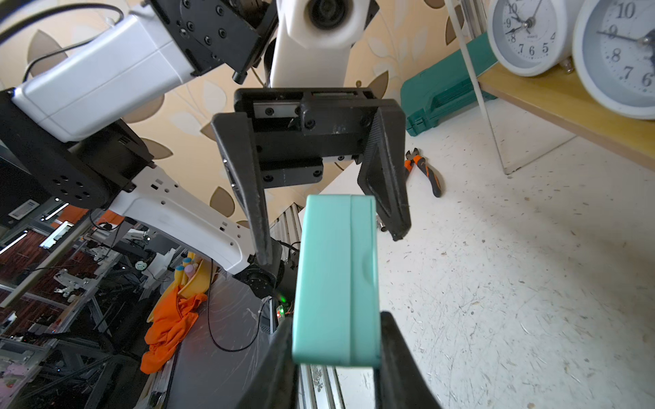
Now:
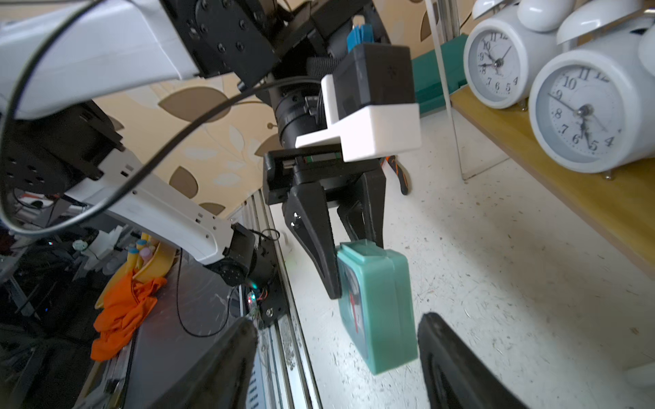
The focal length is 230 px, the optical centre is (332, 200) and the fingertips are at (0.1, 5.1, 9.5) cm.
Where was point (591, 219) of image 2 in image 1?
out of view
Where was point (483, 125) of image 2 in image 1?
[520, 98]
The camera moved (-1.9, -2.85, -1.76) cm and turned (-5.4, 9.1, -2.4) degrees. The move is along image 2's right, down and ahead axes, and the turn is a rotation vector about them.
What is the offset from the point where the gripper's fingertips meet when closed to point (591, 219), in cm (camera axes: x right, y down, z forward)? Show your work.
Match in image 1: out of view, so can't triangulate
Depth by eye ≈ 16.4 cm
Right of the camera = (x − centre x) × depth ÷ focal length = (591 − 332) × 16.4 ÷ 230 = 18.5 cm
Down from the camera = (y − centre y) × depth ÷ focal length = (219 − 200) × 16.4 ÷ 230 = 1.4 cm
From the fingertips = (right, down, depth) − fingertips = (18.5, 1.4, 16.4) − (0.1, 5.1, 9.5) = (18.4, -3.7, 6.9) cm
Would closing now pinch that exact spot? no
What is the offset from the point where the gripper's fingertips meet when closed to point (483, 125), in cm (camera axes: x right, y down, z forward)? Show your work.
Match in image 1: (520, 98)
Lens distortion: small
With the camera's turn undone = (520, 98) rotated by (5.4, -9.1, 2.4) degrees = (476, 91)
Disparity in y = 91 − 125 = -34 px
Pixels from centre = 91 − 200 = -109 px
Depth = (focal length × move down − pixels from centre × move ahead) ÷ disparity = (230 × (-2.85) − (-109) × (-1.76)) ÷ (-34) = (-655.5 − 191.84) ÷ (-34) = -847.34 ÷ (-34) = 24.9 cm
Right of the camera ≈ 16.3 cm
Down from the camera ≈ -7.6 cm
From the fingertips = (right, down, depth) − fingertips = (16.3, -7.6, 24.9) − (0.1, 5.1, 9.5) = (16.2, -12.7, 15.4) cm
Would closing now pinch that exact spot? no
